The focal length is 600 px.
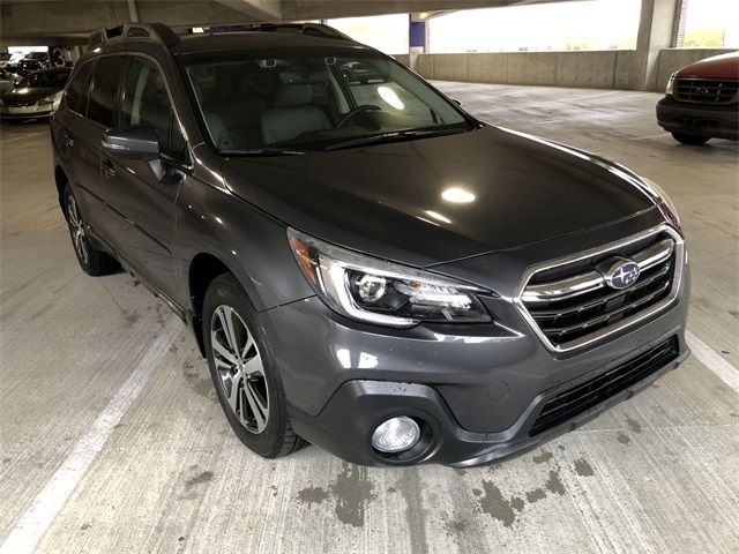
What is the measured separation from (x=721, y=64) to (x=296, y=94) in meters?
6.77

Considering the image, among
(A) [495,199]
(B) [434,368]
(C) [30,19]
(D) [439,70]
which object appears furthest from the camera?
(D) [439,70]

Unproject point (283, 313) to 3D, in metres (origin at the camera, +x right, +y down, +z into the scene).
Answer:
(-0.28, 0.12, 1.93)

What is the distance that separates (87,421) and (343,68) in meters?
2.22

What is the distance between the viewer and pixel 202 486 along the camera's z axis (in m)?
2.31

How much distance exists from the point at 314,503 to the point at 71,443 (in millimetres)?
1173

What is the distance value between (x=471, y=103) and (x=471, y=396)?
15.7m

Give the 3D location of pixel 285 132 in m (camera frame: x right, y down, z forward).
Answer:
(-0.39, -0.68, 2.80)

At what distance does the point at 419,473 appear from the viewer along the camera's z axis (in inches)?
92.0

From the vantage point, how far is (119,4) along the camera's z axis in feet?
61.1

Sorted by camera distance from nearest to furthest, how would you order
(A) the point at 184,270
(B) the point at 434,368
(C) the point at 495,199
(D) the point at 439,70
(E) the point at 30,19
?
1. (B) the point at 434,368
2. (C) the point at 495,199
3. (A) the point at 184,270
4. (E) the point at 30,19
5. (D) the point at 439,70

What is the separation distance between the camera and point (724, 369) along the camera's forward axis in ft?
9.77

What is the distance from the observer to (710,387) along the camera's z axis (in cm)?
284

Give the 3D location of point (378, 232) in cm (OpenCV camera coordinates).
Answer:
(3, -14, 192)

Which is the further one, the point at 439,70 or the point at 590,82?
the point at 439,70

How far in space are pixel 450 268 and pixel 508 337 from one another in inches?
10.6

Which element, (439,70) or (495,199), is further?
(439,70)

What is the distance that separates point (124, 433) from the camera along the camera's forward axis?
266 centimetres

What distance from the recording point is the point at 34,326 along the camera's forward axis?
3.76 metres

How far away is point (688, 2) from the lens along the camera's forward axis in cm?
1878

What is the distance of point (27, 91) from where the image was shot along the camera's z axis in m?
15.6

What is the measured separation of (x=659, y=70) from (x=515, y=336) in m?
19.4

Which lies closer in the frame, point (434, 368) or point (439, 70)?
point (434, 368)
